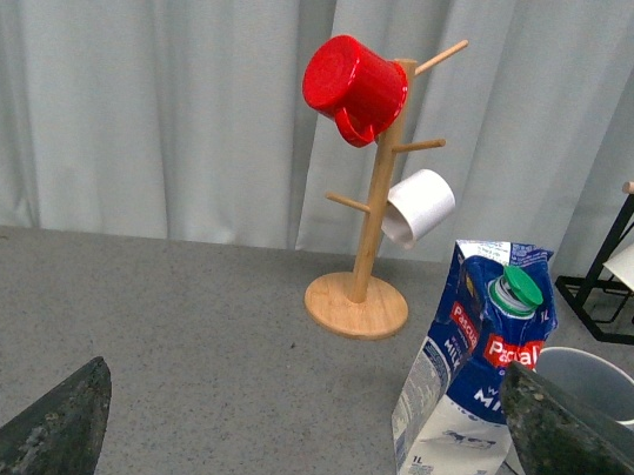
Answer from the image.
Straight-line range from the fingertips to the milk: twenty-five centimetres.
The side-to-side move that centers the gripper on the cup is twenty-eight centimetres to the right.
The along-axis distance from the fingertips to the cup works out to twenty-three centimetres.
